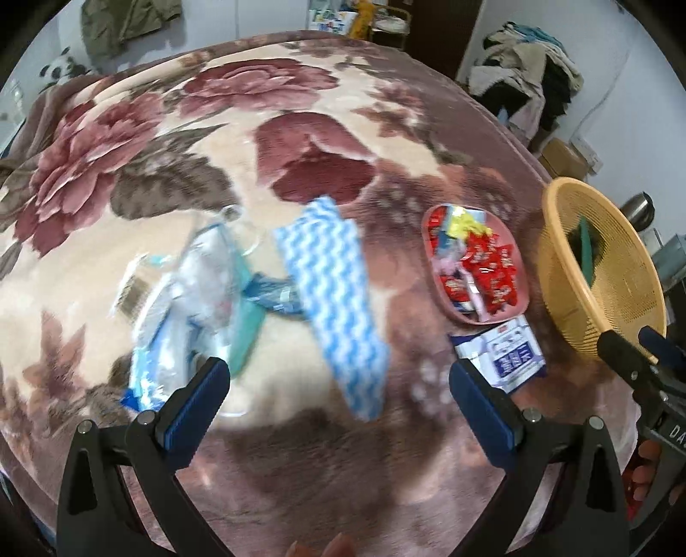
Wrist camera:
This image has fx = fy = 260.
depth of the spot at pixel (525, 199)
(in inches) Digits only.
13.6
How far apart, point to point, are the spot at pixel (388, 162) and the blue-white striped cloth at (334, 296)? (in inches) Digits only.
9.5
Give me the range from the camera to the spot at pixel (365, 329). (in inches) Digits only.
7.6
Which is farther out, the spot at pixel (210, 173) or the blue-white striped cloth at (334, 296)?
spot at pixel (210, 173)
